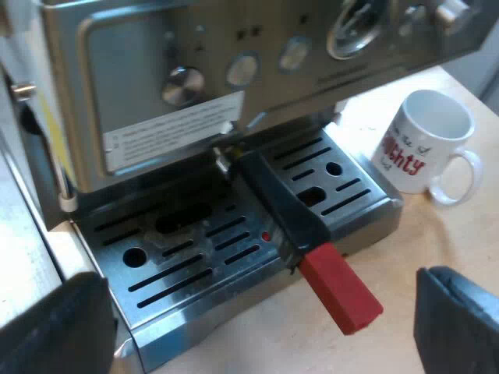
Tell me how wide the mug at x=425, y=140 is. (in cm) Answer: 10.4 cm
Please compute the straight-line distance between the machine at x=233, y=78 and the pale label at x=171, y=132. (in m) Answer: 0.037 m
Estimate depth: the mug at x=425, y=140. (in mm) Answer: 494 mm
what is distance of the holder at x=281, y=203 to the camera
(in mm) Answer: 266 mm
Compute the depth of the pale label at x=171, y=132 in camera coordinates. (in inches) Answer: 8.5 in
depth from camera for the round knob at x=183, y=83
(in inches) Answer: 7.8 in
